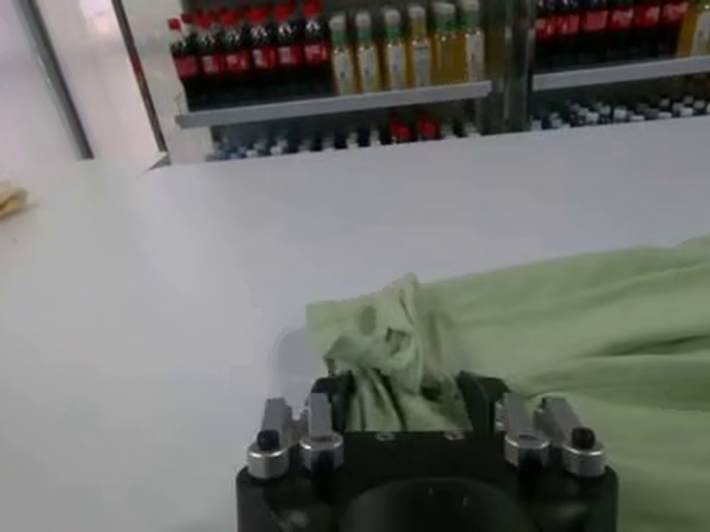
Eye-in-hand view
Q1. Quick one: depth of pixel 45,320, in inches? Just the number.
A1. 13.5

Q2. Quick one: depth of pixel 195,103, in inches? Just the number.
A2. 54.9

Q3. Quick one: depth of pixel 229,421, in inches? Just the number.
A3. 9.6

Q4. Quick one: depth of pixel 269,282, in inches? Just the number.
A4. 13.9

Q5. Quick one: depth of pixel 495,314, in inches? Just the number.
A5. 11.0

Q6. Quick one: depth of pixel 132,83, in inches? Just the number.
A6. 81.1

